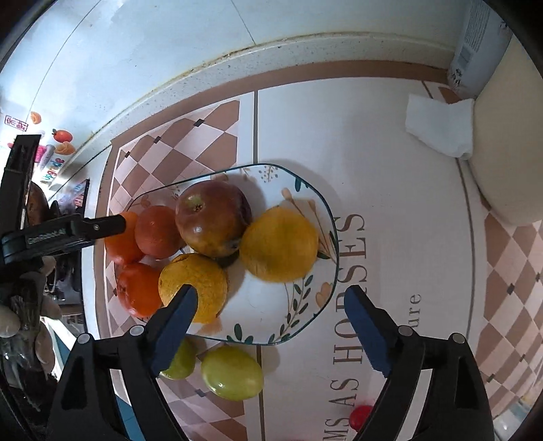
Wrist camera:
Prompt: Depth to the surface at column 406, row 159, please. Round it.
Response: ~17 centimetres

Prompt: What's the camera-distance offset of the worktop at column 390, row 142 beyond the surface at column 378, row 321? Round it.
Response: ~10 centimetres

Prompt: Tell which is farther away: the surface at column 386, row 356 or the floral plate at column 272, row 326.
Response: The floral plate at column 272, row 326

